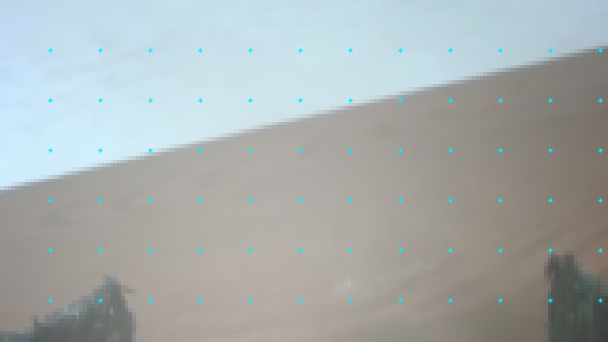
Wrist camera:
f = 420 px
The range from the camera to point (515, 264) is 31.3cm.
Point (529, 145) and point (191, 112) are 42.6cm apart.
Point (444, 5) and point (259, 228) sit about 36.3cm from each other.
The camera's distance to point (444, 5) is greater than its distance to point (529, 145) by 9.7cm.
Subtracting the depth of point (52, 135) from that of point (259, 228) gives -16.9cm.
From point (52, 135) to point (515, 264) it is 59.2cm.
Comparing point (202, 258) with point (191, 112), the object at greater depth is point (191, 112).
